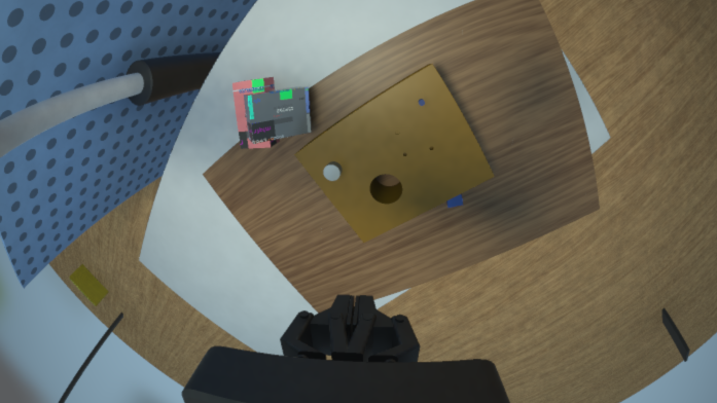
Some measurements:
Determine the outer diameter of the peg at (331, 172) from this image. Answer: 2 centimeters
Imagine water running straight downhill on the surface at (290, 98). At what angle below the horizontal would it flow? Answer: 40°
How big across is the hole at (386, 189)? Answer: 4 centimeters
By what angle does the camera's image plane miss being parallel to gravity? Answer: 62°
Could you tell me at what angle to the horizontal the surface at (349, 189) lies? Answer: 0°
